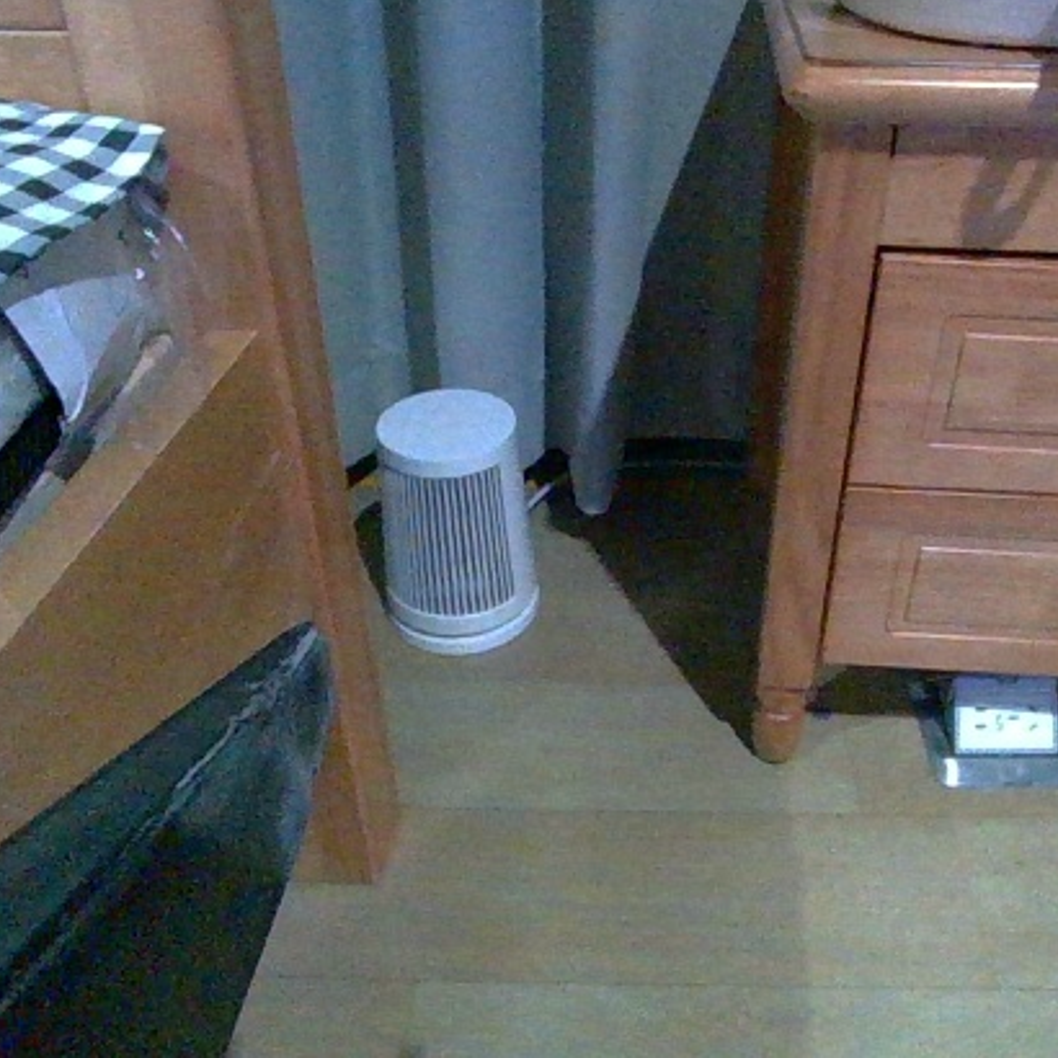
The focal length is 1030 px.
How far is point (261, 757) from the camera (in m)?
0.085
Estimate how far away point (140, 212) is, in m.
0.393
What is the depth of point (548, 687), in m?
0.857
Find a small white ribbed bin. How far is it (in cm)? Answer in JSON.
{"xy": [460, 581], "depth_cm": 85.0}
